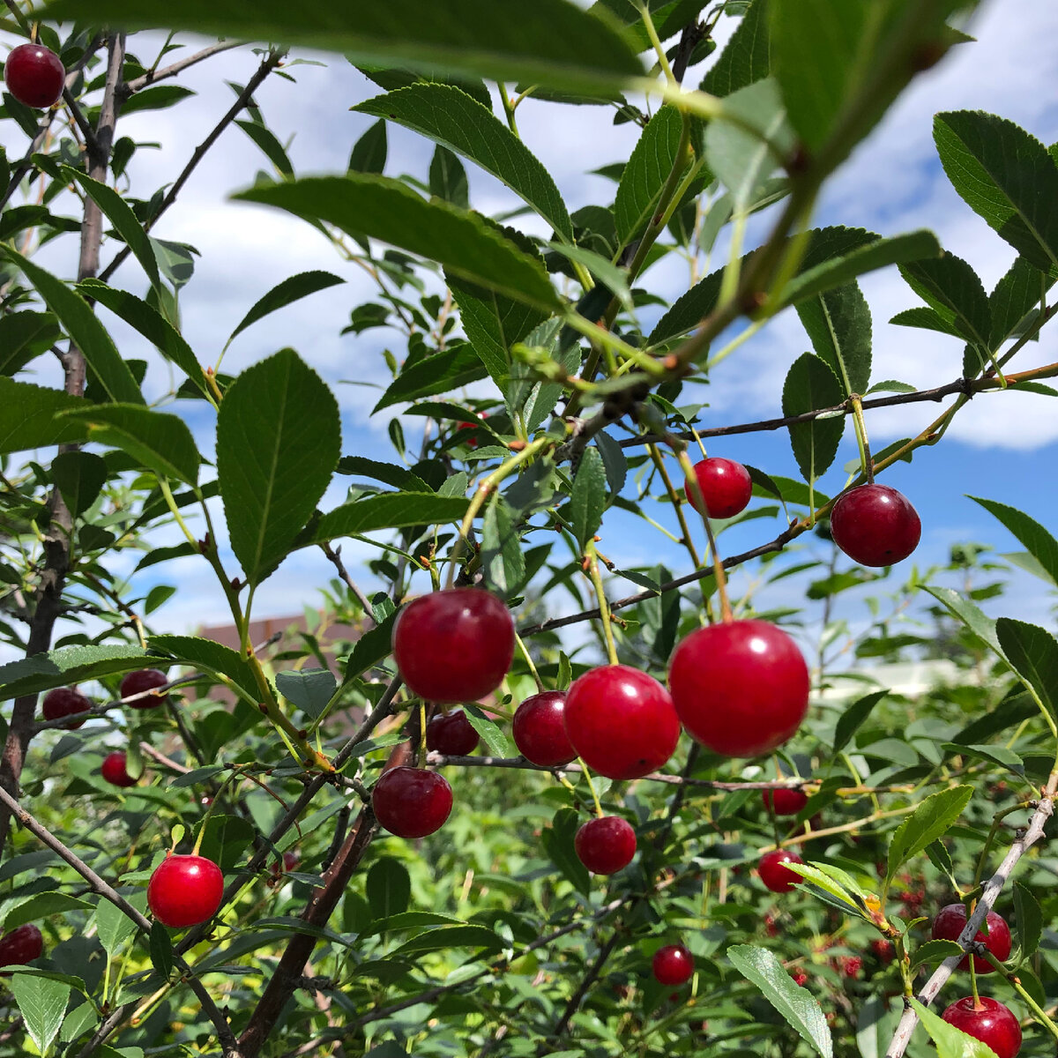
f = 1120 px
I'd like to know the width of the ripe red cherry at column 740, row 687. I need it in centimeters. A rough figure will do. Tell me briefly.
2 cm

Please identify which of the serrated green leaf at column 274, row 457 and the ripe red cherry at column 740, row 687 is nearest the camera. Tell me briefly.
Looks like the ripe red cherry.

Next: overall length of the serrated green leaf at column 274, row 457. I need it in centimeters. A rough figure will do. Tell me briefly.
Maybe 4 cm.

